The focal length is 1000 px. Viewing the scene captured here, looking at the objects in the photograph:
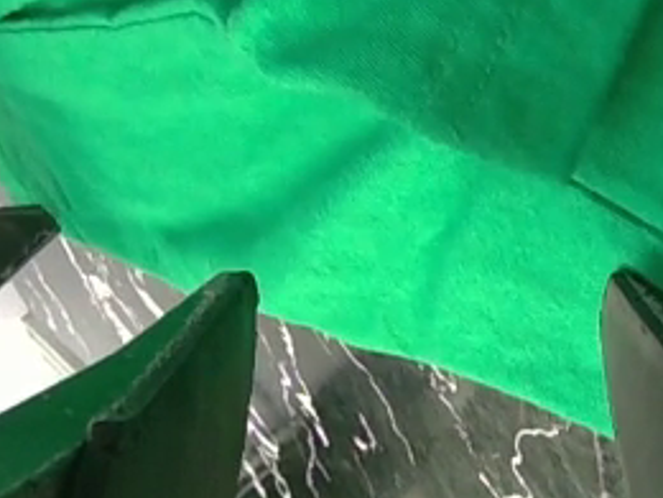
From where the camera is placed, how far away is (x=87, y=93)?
323 millimetres

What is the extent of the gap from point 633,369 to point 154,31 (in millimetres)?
162

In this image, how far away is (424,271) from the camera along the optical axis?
201mm

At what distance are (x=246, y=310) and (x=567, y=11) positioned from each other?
2.35 inches

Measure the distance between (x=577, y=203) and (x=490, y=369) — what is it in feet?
0.21

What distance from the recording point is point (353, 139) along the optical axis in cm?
19.7

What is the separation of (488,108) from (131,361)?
0.191 ft

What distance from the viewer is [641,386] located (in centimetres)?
12.2

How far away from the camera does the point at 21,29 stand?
336mm

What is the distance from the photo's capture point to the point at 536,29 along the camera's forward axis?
12.5 centimetres

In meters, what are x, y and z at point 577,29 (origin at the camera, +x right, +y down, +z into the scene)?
(0.031, -0.028, 0.122)

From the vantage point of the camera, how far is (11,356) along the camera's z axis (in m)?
0.89

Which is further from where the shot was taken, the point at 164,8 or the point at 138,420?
the point at 164,8

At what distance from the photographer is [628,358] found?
0.424 ft

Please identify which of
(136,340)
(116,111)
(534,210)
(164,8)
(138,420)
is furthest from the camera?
(116,111)

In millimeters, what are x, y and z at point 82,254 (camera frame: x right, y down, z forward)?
(-126, 2, 530)

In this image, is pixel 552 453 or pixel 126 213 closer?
pixel 552 453

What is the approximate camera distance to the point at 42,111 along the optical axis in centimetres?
38.5

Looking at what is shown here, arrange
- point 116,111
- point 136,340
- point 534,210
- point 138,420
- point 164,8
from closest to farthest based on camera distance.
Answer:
point 138,420 < point 136,340 < point 534,210 < point 164,8 < point 116,111

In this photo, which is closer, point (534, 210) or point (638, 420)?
point (638, 420)

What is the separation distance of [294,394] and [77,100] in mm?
131

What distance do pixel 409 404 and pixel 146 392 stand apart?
20.2 cm

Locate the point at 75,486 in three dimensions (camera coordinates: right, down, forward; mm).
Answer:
(-19, 18, 80)
